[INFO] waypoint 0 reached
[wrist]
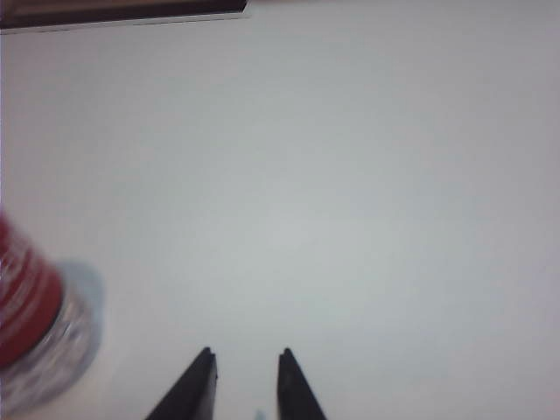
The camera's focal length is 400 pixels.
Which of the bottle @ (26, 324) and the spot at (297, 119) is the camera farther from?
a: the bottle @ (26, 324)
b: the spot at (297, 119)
b
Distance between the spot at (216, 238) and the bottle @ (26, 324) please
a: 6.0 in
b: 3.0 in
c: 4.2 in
c
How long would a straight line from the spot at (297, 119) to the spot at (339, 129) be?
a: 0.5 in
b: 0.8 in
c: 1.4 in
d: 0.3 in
c
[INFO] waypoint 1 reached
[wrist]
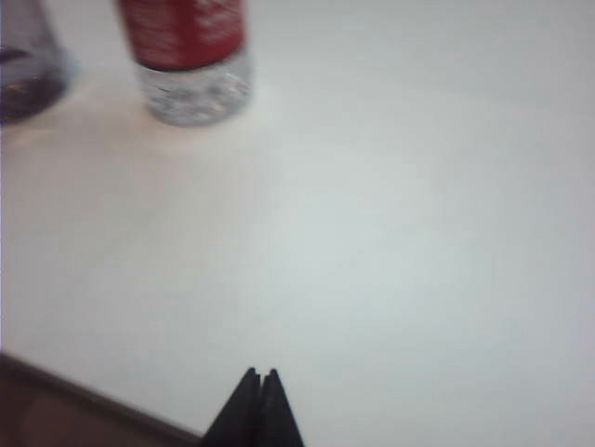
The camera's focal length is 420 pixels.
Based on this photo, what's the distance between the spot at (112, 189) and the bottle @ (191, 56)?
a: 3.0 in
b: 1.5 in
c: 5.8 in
a
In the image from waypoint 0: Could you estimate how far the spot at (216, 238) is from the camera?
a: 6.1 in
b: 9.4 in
b
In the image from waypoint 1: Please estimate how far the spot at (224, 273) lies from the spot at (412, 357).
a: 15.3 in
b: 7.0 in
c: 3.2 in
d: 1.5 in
c
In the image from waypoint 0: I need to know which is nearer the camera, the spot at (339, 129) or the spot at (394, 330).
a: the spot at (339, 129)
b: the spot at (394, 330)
b
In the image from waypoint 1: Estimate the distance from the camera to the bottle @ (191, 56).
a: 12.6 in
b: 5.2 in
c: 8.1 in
c
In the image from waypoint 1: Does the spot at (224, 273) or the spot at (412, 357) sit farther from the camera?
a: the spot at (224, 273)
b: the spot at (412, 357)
a
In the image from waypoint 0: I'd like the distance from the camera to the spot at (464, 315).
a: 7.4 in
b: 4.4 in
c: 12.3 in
a
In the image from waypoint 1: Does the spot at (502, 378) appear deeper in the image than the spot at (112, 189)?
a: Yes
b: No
b
